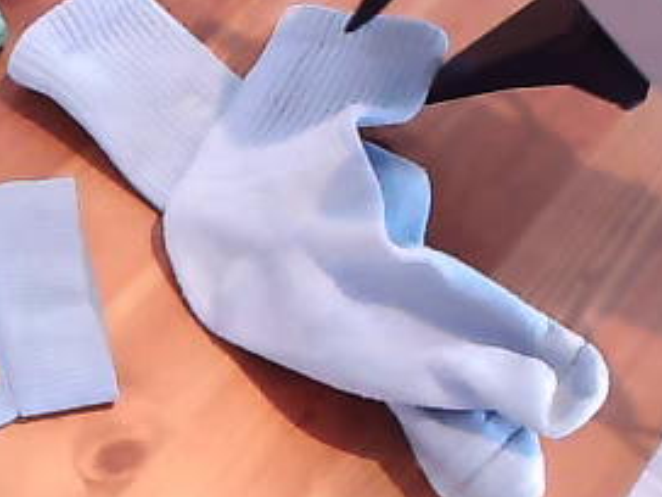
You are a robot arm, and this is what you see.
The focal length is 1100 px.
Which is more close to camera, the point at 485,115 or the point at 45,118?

point at 45,118

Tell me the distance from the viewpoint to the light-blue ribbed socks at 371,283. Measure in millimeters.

363

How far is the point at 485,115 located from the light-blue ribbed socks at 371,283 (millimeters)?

117

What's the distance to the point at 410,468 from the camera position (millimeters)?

369

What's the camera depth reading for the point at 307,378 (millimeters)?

373

